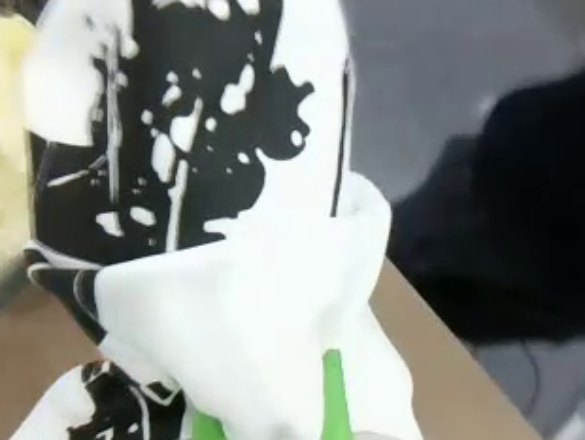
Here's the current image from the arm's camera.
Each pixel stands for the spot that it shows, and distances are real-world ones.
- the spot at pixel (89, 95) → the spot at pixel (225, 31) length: 3 centimetres
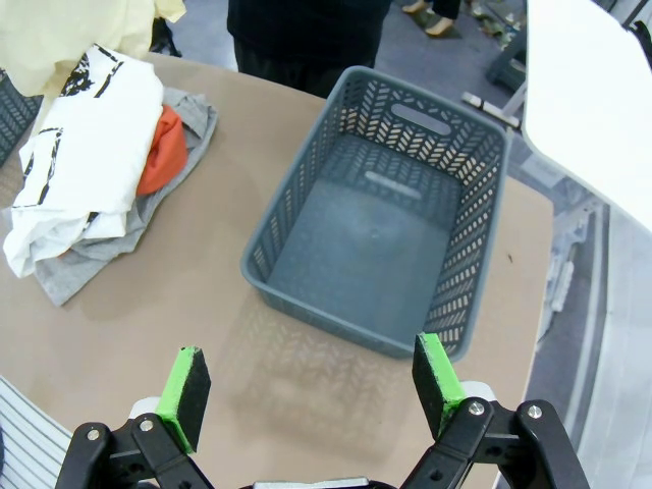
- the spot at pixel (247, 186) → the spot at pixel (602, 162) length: 71 centimetres
